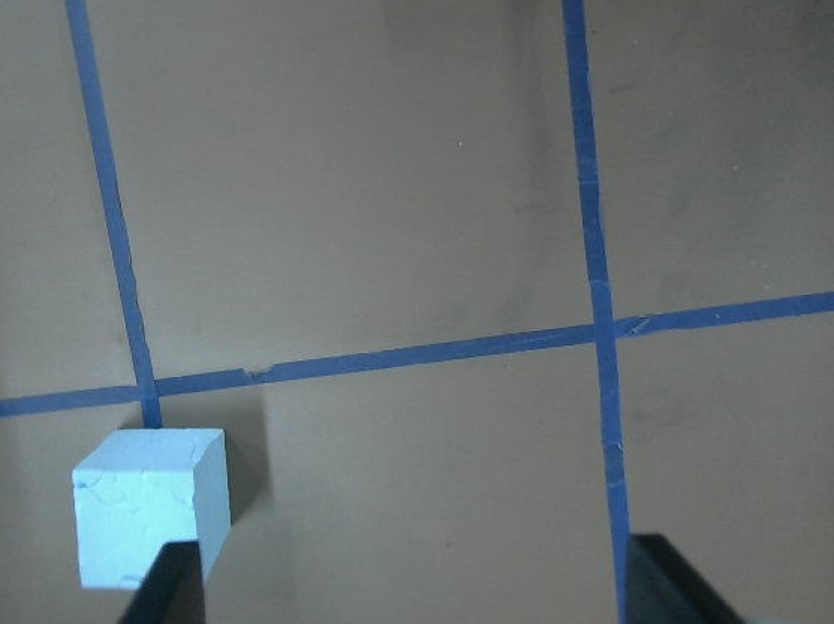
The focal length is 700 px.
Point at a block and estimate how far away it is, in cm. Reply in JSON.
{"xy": [150, 490], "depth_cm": 32.4}
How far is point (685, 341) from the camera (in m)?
0.356
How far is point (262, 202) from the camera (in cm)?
35.8
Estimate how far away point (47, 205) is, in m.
0.365
